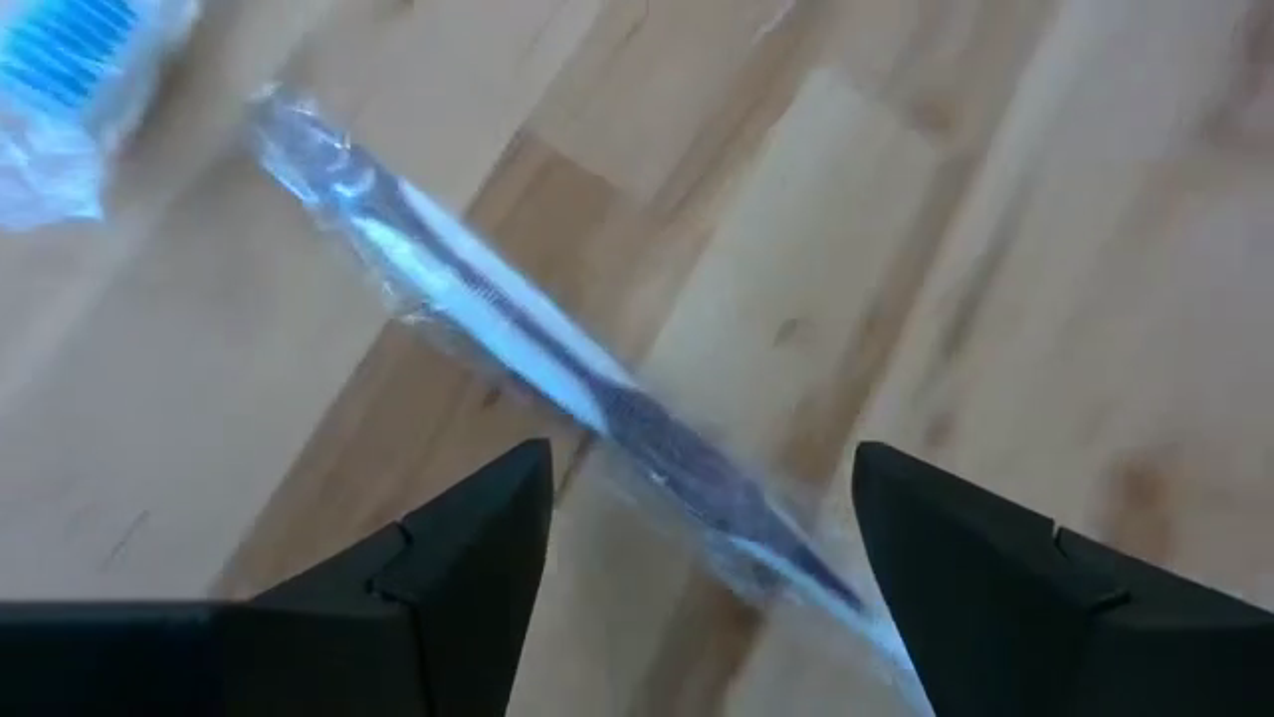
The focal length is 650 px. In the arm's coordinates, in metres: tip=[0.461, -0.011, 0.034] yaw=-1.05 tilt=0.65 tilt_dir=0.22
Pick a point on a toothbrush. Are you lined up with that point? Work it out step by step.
Toothbrush: pixel (430, 259)
Going straight down, the gripper lands at: (686, 481)
Error right in the picture ≈ -0.048 m
Error up in the picture ≈ 0.038 m
Picture right, in the arm's axes = (cos(yaw), sin(yaw)) = (cos(-1.05), sin(-1.05)) = (0.498, -0.867)
Picture up, in the arm's axes = (-sin(yaw), cos(yaw)) = (0.867, 0.498)
Move = error right × picture right + error up × picture up = -0.048 × (0.498, -0.867) + 0.038 × (0.867, 0.498) = (0.009, 0.061) m
Target = tip + move = (0.461, -0.011) + (0.009, 0.061) = (0.470, 0.050) m
Distance to move = √(0.009² + 0.061²) = 0.062 m
Lined up (within 0.02 m)? 0.062 ≥ 0.02, so no
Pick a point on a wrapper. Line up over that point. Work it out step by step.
Wrapper: pixel (86, 48)
Going straight down, the gripper lands at: (686, 481)
Error right in the picture ≈ -0.102 m
Error up in the picture ≈ 0.065 m
Picture right, in the arm's axes = (cos(yaw), sin(yaw)) = (cos(-1.05), sin(-1.05)) = (0.498, -0.867)
Picture up, in the arm's axes = (-sin(yaw), cos(yaw)) = (0.867, 0.498)
Move = error right × picture right + error up × picture up = -0.102 × (0.498, -0.867) + 0.065 × (0.867, 0.498) = (0.006, 0.121) m
Target = tip + move = (0.461, -0.011) + (0.006, 0.121) = (0.467, 0.110) m
Distance to move = √(0.006² + 0.121²) = 0.121 m
Lined up to begin with (within 0.02 m)? 0.121 ≥ 0.02, so no
